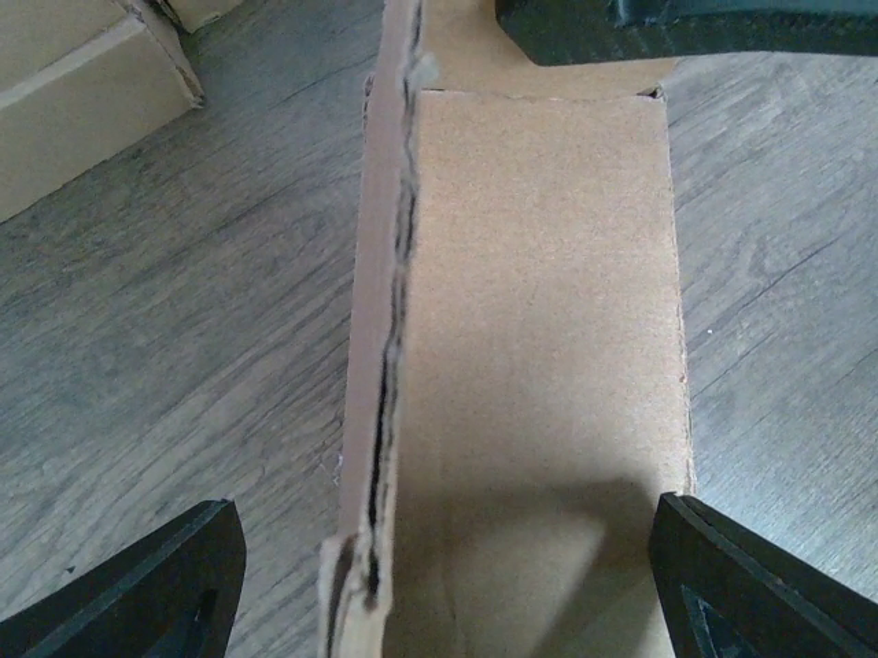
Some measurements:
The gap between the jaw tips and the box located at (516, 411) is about 24 mm.
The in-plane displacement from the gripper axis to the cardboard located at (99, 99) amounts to 166 mm to the left and 66 mm up.
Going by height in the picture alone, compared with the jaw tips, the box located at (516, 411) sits higher.
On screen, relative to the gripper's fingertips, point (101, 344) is higher.
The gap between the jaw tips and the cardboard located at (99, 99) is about 274 mm.
